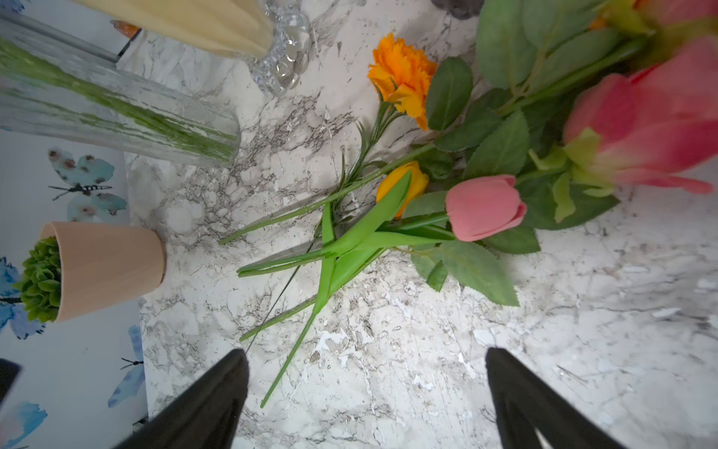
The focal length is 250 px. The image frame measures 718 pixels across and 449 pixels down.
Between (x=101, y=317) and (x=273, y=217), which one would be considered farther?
(x=101, y=317)

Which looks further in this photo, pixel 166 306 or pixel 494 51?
pixel 166 306

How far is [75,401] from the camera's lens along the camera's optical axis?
17.99 inches

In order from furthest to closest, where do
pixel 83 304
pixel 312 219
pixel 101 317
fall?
1. pixel 101 317
2. pixel 83 304
3. pixel 312 219

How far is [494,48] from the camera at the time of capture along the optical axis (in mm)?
148

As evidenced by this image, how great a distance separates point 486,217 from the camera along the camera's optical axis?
0.14 m

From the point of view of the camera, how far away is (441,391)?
0.694ft

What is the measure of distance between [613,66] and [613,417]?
0.648ft

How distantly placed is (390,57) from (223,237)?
1.009 ft

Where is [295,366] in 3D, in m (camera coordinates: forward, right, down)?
(0.291, -0.076, 0.155)

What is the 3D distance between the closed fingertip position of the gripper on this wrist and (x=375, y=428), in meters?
0.20

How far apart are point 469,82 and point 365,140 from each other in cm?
10.0

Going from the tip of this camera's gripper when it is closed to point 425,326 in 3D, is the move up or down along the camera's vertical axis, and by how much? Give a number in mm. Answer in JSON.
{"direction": "down", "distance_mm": 33}

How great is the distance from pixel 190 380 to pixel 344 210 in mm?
390

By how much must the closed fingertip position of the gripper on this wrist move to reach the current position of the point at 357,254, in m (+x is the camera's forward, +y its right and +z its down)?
(0.130, -0.004, -0.024)

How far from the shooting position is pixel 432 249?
0.20m

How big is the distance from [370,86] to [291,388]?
322 millimetres

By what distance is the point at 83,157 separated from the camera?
0.51m

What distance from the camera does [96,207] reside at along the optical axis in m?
0.52

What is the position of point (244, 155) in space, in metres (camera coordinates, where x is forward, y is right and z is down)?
(0.331, -0.154, -0.082)

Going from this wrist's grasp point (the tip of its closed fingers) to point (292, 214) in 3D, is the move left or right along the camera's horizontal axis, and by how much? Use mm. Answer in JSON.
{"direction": "left", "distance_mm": 79}

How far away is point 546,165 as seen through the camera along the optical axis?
0.14 metres

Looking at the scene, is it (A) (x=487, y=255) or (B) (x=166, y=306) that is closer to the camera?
(A) (x=487, y=255)

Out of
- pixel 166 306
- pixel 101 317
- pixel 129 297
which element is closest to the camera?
pixel 129 297

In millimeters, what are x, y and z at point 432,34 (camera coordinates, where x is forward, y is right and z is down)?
(211, 60, -147)

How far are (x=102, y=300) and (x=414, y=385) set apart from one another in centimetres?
44.9

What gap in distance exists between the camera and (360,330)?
249 mm
